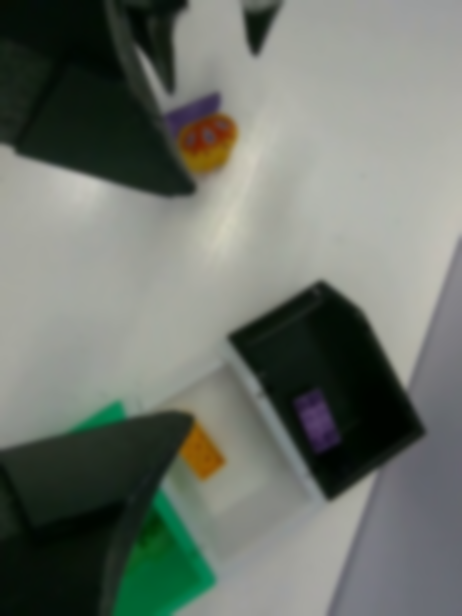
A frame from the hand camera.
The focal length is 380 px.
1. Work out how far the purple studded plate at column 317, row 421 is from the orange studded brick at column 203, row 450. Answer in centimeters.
12.6
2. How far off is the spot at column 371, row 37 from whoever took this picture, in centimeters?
44.7
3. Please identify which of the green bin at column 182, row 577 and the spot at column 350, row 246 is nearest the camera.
green bin at column 182, row 577
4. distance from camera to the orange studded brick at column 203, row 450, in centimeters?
39.0
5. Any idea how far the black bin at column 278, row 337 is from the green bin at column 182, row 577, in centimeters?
24.9
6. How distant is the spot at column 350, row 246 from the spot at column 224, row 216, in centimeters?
15.1
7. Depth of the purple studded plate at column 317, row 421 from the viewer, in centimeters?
40.9
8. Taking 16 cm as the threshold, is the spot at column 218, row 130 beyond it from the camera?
Yep
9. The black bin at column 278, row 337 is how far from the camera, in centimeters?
41.9
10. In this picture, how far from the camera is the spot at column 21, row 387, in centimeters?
37.8
